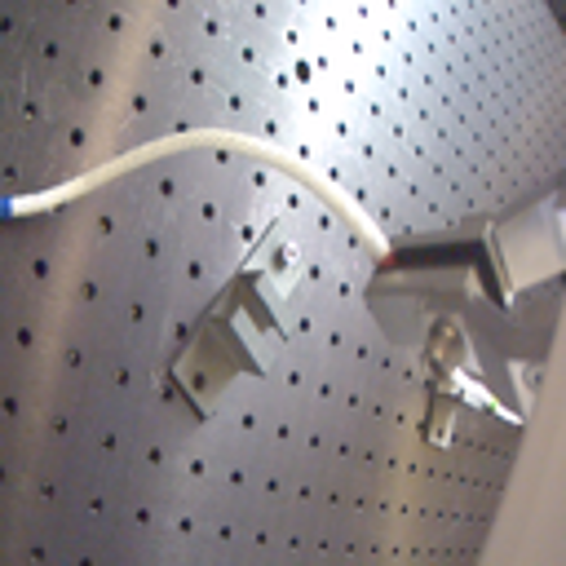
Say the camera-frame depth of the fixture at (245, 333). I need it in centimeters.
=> Roughly 22.0 cm.
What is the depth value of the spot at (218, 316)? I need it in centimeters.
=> 22.5 cm or so.
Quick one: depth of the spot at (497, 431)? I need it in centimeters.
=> It's roughly 41.0 cm from the lens.
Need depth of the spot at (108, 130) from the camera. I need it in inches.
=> It's roughly 8.2 in from the lens.
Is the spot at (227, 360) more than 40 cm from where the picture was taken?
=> No.
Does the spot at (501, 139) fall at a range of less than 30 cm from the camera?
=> No.
